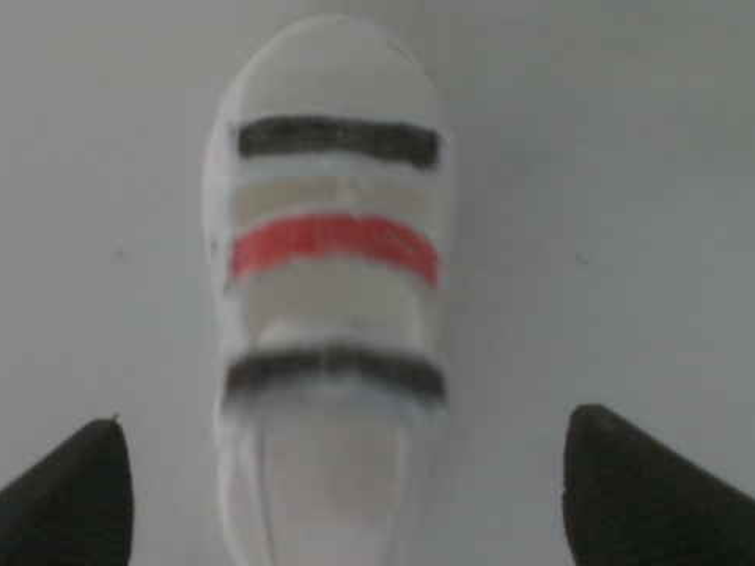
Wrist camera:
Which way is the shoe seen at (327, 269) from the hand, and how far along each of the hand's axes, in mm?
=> 4 mm left, 19 mm up, 38 mm forward
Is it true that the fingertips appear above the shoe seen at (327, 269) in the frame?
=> no
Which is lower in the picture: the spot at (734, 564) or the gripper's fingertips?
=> the spot at (734, 564)
